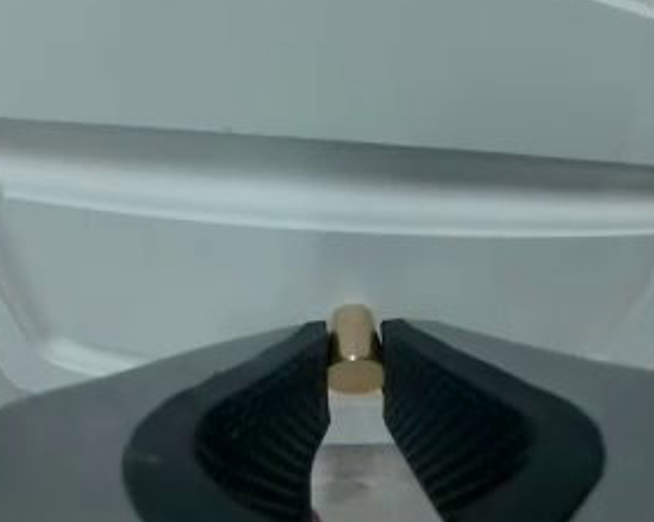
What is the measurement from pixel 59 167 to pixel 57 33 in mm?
50

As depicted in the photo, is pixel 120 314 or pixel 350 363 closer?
pixel 350 363

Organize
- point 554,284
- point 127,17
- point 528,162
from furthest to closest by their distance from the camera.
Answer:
point 554,284 → point 528,162 → point 127,17

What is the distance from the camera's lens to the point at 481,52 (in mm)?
83

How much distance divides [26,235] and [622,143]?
0.763ft

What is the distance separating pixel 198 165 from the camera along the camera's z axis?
0.11 metres

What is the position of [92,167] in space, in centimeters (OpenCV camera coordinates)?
(-8.5, -2.9, 11.3)

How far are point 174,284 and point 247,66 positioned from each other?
8.5 centimetres

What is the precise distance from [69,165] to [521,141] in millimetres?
159

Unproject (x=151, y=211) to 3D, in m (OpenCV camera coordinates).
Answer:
(-0.061, -0.015, 0.117)

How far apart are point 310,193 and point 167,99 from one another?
0.05 metres

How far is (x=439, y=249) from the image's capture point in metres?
0.12

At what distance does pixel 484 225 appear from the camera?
11.9 centimetres

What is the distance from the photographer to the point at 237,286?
13.2cm

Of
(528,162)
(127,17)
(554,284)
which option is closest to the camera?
(127,17)

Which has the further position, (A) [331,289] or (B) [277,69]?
(A) [331,289]

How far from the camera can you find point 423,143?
100 mm

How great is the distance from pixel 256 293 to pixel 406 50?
3.85 inches

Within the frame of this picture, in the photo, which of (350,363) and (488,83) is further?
(350,363)

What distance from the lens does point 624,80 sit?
0.09 m

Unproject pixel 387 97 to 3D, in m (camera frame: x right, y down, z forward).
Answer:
(0.017, -0.046, 0.092)

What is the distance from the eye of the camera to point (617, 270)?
12.9 centimetres

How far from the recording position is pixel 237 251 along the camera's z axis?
0.12m
